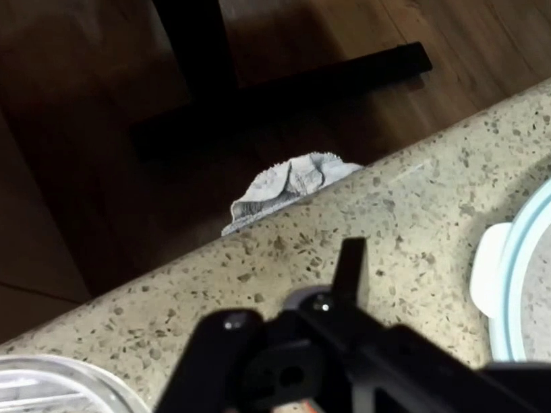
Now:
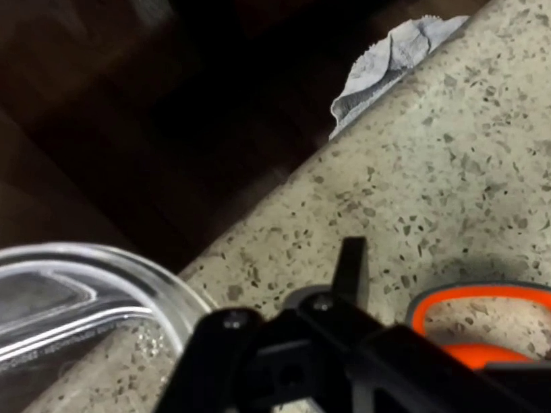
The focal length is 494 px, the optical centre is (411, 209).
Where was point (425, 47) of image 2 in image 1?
[318, 181]
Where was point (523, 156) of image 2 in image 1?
hidden
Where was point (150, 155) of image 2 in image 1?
[121, 168]
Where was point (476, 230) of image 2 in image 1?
hidden
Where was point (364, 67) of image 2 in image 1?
[266, 181]
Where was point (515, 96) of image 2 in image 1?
hidden
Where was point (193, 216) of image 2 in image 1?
[143, 236]
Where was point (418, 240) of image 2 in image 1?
hidden
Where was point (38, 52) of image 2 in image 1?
[48, 46]
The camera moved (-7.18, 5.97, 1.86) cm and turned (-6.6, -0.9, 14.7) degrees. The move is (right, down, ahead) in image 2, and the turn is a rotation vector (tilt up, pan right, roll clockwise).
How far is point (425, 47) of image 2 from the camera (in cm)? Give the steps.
Match in image 1: (318, 181)
Lens distortion: small
With the camera's turn undone = (318, 181) rotated by (6.6, 0.9, -14.7) degrees = (314, 148)
Shift in x = 314 - 425 = -111 px
Pixels from centre = 314 - 411 = -97 px
Depth = (focal length * move right - pixels from centre * move ahead) / shift = (494 * (-7.18) - (-97) * 1.86) / (-111) = (-3546.92 - (-180.42)) / (-111) = -3366.5 / (-111) = 30.3 cm
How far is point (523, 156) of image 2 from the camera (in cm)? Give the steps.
Match in image 1: hidden, so can't triangulate
Estimated depth: about 21.2 cm
